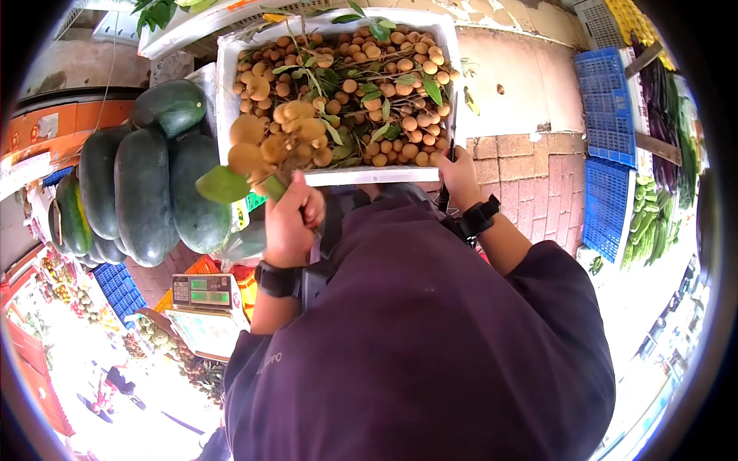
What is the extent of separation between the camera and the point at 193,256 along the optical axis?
114.1 centimetres

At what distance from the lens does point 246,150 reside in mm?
153

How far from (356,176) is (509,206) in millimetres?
929

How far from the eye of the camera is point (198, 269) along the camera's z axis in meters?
0.776

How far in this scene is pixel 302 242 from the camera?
0.799 ft

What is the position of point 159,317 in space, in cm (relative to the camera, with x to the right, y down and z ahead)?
(-99.0, 45.5, 83.5)

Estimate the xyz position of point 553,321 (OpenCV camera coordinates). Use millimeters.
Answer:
(159, 74, 127)

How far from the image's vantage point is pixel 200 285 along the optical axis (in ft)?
1.970

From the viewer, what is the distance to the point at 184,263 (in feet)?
3.699

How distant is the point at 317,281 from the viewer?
0.746 ft

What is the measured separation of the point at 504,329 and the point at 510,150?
3.454ft

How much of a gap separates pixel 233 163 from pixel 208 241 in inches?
15.09

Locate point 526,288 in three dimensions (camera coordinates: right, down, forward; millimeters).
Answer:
(167, 58, 178)

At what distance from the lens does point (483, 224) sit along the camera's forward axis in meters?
0.275

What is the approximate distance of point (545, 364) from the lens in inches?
3.44
